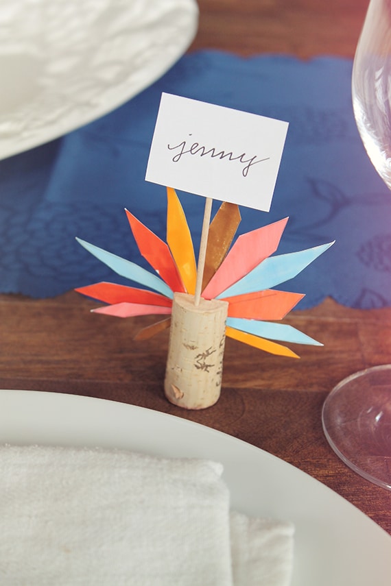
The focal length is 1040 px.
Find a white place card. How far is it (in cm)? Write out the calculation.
Position in the image: (215, 152)
Edge pixels: (153, 134), (277, 168)
Size in the image = sqrt((277 - 153)^2 + (168 - 134)^2) = 129 px
Physical size ≈ 5.1 cm
Distance = focal length * physical size / size in the image = 1040 * 5.1 / 129 = 41.1 cm
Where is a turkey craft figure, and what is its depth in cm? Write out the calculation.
Position in the image: (221, 264)
Edge pixels: (199, 406), (216, 107)
Size in the image = sqrt((216 - 199)^2 + (406 - 107)^2) = 299 px
Physical size ≈ 13.0 cm
Distance = focal length * physical size / size in the image = 1040 * 13.0 / 299 = 45.2 cm
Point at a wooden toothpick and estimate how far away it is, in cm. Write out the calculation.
Position in the image: (202, 249)
Edge pixels: (195, 304), (209, 197)
Size in the image = sqrt((209 - 195)^2 + (304 - 197)^2) = 108 px
Physical size ≈ 4.5 cm
Distance = focal length * physical size / size in the image = 1040 * 4.5 / 108 = 43.3 cm
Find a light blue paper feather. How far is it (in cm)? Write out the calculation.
Position in the image: (274, 271)
Edge pixels: (217, 298), (333, 243)
Size in the image = sqrt((333 - 217)^2 + (298 - 243)^2) = 128 px
Physical size ≈ 5.6 cm
Distance = focal length * physical size / size in the image = 1040 * 5.6 / 128 = 45.5 cm
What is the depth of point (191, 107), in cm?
41.6
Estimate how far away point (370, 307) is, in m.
0.551
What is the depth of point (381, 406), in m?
0.471
